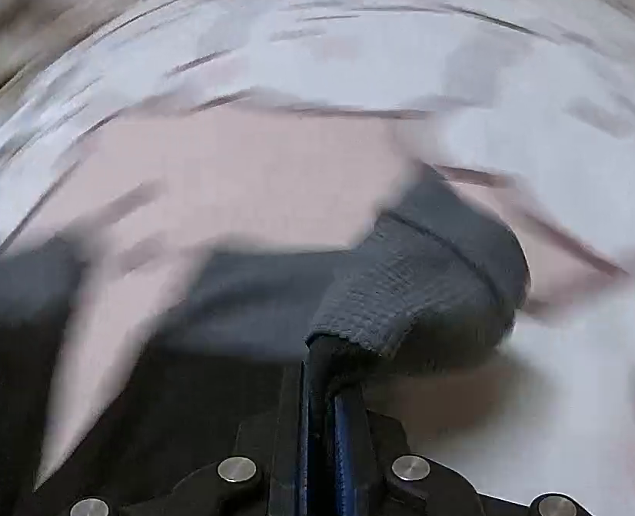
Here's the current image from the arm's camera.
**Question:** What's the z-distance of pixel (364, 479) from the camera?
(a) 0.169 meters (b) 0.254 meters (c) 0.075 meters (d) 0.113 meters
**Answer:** (c) 0.075 meters

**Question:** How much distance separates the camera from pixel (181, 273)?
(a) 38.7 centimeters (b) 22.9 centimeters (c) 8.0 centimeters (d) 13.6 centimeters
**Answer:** (b) 22.9 centimeters

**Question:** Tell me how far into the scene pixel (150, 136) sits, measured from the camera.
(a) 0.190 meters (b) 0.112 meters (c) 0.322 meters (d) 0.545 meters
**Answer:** (c) 0.322 meters

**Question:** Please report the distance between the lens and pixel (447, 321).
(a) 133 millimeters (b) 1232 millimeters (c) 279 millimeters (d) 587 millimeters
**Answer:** (a) 133 millimeters

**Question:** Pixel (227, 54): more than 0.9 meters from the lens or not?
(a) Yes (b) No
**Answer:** (b) No

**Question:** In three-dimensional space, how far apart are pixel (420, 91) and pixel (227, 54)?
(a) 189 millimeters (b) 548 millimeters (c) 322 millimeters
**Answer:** (a) 189 millimeters

